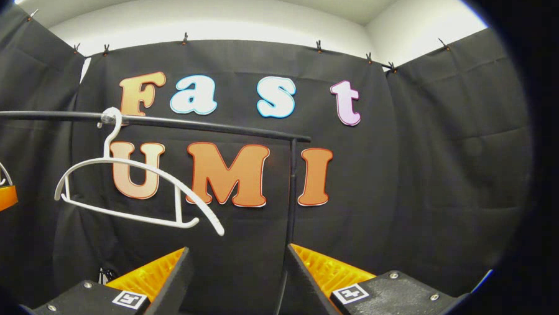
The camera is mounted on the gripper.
front-most of the surface at (91, 190), the surface at (285, 38): the surface at (91, 190)
front-most of the surface at (303, 53), the surface at (209, 243): the surface at (209, 243)
front-most of the surface at (389, 197), the surface at (144, 100): the surface at (144, 100)
viewer distance to the surface at (247, 302): 82.6 centimeters
Distance (the surface at (144, 100), the surface at (91, 190)): 65.9 centimeters
